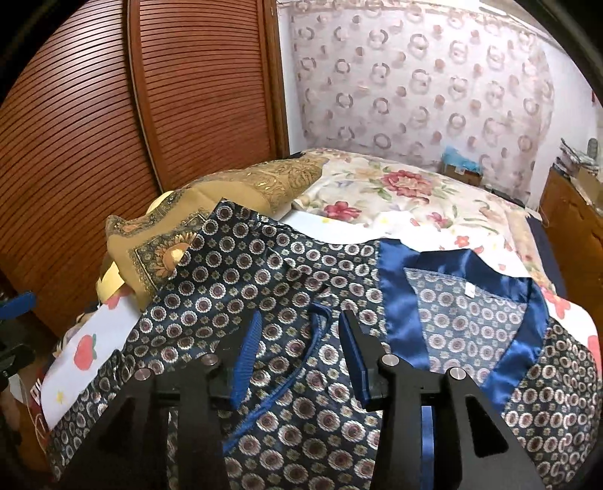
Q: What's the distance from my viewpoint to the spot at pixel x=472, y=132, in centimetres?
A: 120.3 centimetres.
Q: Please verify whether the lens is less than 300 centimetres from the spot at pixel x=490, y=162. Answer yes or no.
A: Yes.
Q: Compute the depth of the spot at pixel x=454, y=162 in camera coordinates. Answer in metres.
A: 1.322 metres.
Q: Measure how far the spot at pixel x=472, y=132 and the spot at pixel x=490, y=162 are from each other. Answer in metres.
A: 0.262 metres.
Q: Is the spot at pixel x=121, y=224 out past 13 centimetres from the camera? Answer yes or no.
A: Yes.
